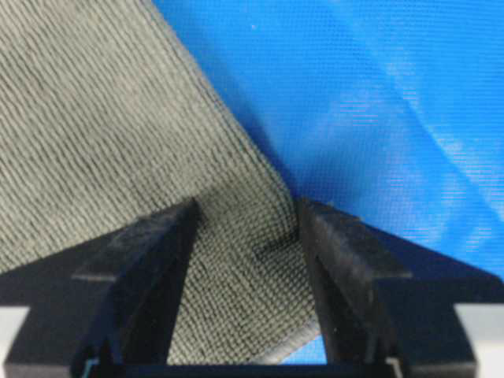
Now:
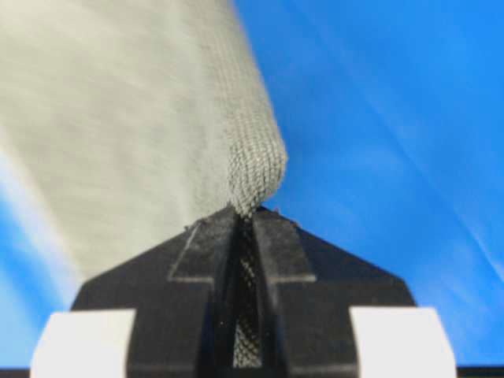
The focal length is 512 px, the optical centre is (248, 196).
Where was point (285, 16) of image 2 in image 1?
out of view
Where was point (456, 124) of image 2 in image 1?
out of view
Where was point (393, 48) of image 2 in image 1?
out of view
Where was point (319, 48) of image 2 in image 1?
out of view
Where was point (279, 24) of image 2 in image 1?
out of view
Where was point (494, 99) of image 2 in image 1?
out of view
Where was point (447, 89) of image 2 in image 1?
out of view
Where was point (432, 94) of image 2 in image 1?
out of view
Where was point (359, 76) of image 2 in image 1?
out of view
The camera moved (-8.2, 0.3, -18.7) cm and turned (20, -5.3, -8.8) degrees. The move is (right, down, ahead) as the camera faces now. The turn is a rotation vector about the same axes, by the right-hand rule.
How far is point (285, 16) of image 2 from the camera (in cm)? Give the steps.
Same point in image 1: out of view, so can't triangulate
Depth by eye ≈ 36.9 cm
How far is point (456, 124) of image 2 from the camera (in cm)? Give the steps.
Same point in image 1: out of view, so can't triangulate
Depth by eye ≈ 34.1 cm
